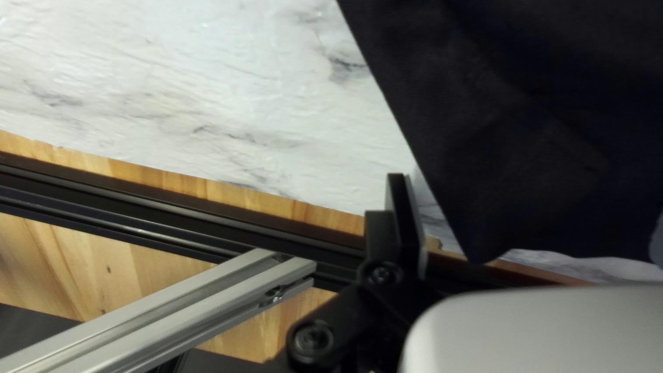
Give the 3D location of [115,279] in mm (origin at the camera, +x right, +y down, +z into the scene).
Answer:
(-130, 56, 281)

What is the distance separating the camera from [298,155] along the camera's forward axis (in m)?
0.178

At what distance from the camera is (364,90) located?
15.3 centimetres

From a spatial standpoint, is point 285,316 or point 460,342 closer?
point 460,342

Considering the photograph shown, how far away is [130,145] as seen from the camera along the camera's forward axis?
0.191 metres

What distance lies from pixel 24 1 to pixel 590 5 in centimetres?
17.3

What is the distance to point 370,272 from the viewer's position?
0.107 metres

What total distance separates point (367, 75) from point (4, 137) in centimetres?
17.3

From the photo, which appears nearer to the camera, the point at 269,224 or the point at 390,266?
the point at 390,266

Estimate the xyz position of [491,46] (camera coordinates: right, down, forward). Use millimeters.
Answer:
(47, -41, 133)

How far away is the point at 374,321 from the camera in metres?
0.099

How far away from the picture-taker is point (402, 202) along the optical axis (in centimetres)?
12.7

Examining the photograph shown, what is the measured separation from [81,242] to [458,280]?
0.668ft

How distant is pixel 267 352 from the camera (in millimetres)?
312

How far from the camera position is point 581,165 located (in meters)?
0.144

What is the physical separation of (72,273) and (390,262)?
250 millimetres

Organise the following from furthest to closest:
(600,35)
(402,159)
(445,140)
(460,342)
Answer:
1. (402,159)
2. (445,140)
3. (600,35)
4. (460,342)

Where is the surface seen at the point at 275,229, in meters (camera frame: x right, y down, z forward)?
(-0.026, 0.020, 0.211)

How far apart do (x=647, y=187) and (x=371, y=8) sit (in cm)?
10.6

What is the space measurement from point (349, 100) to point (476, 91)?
4.2 cm

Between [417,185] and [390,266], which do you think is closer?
[390,266]

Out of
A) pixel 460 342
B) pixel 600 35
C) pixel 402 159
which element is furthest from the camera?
pixel 402 159

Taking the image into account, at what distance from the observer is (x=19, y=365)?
155mm
